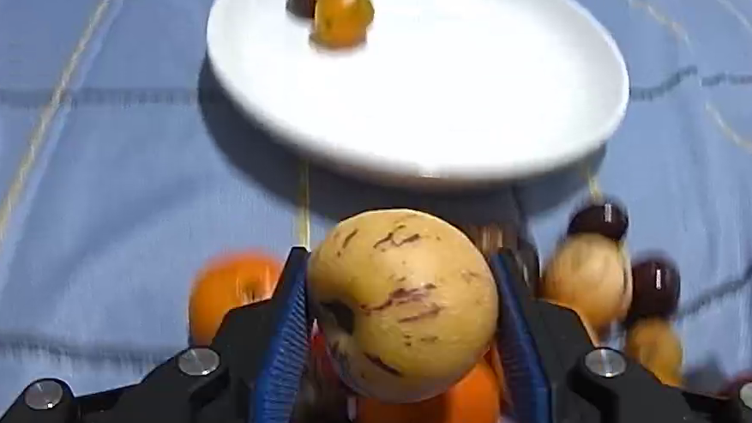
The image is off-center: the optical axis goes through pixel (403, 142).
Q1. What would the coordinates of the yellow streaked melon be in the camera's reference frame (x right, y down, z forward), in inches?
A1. 0.0, 1.2, 3.6

